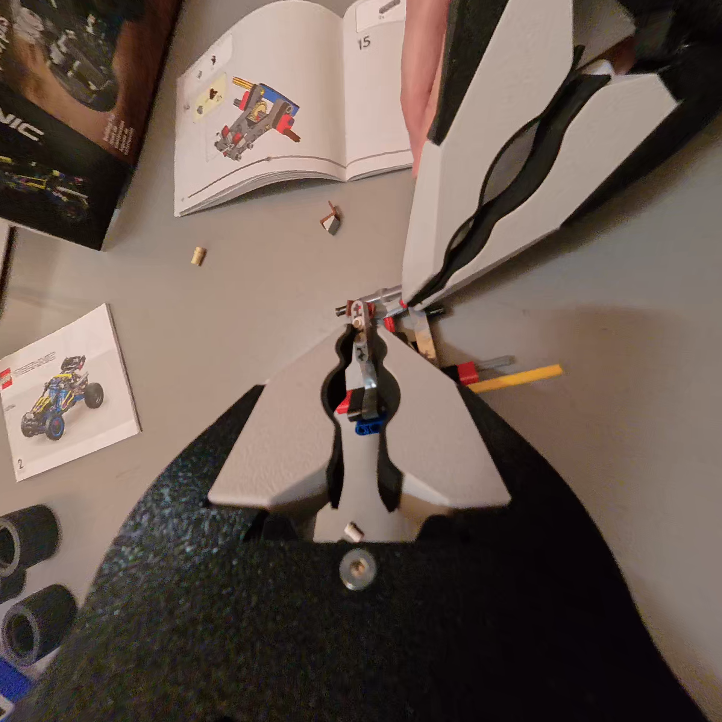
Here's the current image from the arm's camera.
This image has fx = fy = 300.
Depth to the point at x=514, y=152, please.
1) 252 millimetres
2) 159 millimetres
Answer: 2
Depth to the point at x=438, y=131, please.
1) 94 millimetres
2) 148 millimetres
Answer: 1
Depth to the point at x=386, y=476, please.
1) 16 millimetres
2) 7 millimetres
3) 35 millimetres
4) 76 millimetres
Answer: 4
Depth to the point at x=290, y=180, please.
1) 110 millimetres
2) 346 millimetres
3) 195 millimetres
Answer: 3
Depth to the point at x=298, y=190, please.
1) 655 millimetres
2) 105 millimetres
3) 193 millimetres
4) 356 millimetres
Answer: 3
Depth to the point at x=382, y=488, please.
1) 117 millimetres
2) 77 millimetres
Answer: 2
